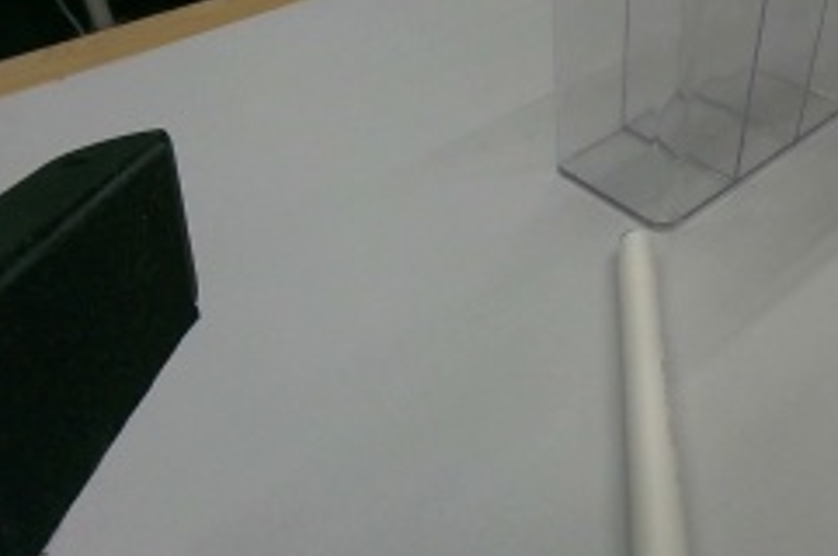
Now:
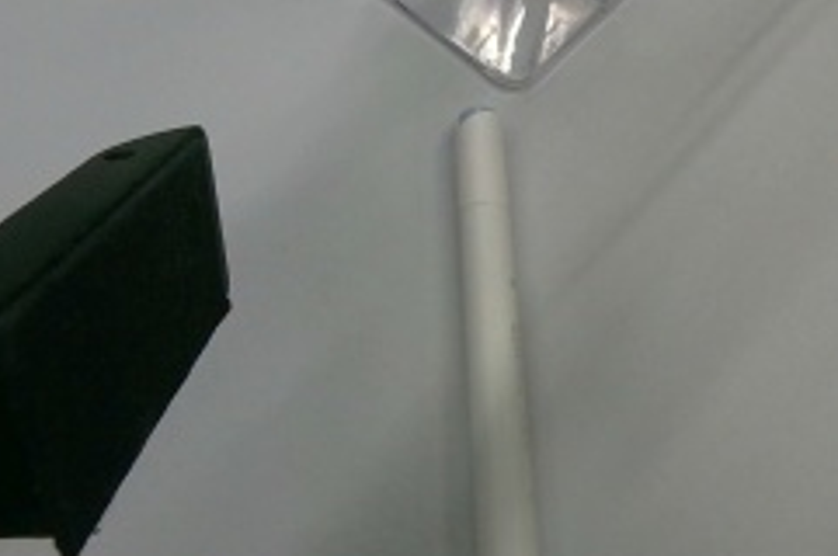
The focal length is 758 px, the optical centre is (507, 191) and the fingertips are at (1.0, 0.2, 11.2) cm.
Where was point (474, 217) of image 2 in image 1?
[631, 292]
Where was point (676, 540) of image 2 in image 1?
out of view
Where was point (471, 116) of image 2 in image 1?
[629, 234]
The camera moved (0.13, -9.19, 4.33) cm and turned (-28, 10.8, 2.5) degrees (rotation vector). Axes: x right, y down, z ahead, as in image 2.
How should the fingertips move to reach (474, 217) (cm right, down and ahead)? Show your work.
In image 1: (631, 292)
Lens distortion: small
Without the rotation = (631, 292) rotated by (28, -10.8, -2.5) degrees = (483, -94)
Shift in y = -94 - 217 = -311 px
Pixels from centre = -94 - 191 = -285 px
Depth = (focal length · move down - pixels from centre · move ahead) / shift = (758 · (-9.19) - (-285) · 4.33) / (-311) = (-6966.02 - (-1234.05)) / (-311) = -5731.97 / (-311) = 18.4 cm
Right of the camera = (x - centre x) · depth / focal length = (474 - 507) · 18.4 / 758 = -0.8 cm
Down from the camera = (y - centre y) · depth / focal length = (217 - 191) · 18.4 / 758 = 0.6 cm
From the fingertips = (right, down, depth) - fingertips = (-0.8, 0.6, 18.4) - (1.0, 0.2, 11.2) = (-1.8, 0.4, 7.2) cm
Between the fingers? no
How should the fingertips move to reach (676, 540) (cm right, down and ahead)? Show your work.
In image 1: out of view, so can't triangulate
Depth by eye ≈ 16.7 cm
Right of the camera = (x - centre x) · depth / focal length = (676 - 507) · 16.7 / 758 = 3.7 cm
Down from the camera = (y - centre y) · depth / focal length = (540 - 191) · 16.7 / 758 = 7.7 cm
From the fingertips = (right, down, depth) - fingertips = (3.7, 7.7, 16.7) - (1.0, 0.2, 11.2) = (2.7, 7.5, 5.5) cm
Between the fingers? no
